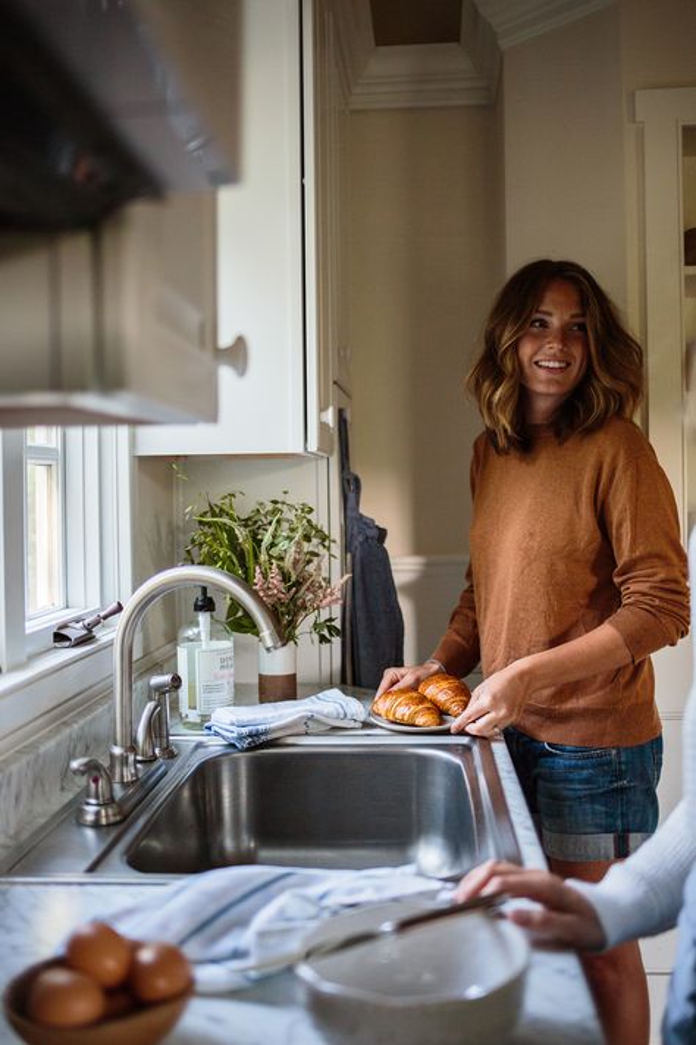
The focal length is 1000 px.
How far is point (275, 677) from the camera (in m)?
1.902
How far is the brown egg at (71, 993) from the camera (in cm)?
62.5
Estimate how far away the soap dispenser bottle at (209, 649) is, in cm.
176.8
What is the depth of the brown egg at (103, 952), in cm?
66.0
